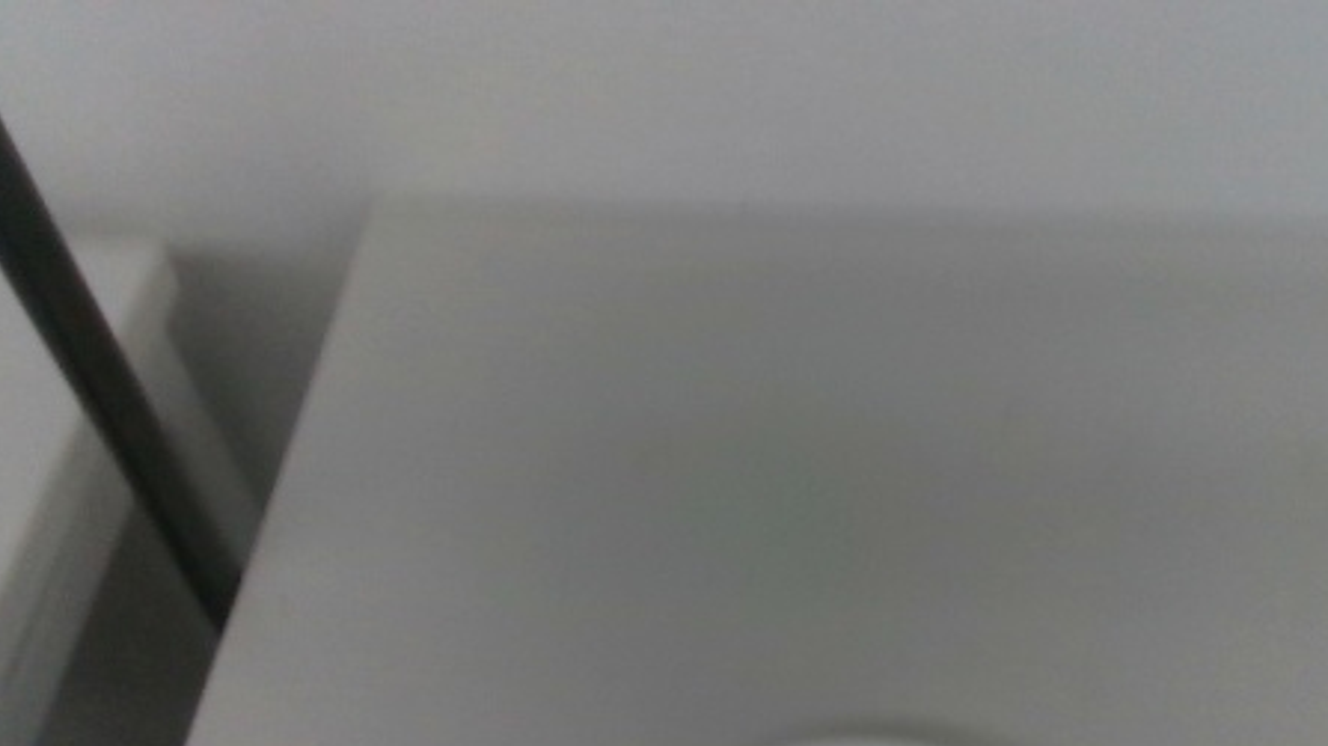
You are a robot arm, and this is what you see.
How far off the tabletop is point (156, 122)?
1.9 in

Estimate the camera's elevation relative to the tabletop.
15.8 in

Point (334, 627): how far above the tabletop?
0.0 in

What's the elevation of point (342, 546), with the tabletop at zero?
0.0 in

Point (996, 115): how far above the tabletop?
2.2 in

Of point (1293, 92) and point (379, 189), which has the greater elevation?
point (1293, 92)

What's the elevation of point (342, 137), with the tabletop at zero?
1.7 in

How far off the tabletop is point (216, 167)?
1.0 in

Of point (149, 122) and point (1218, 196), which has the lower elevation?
point (1218, 196)

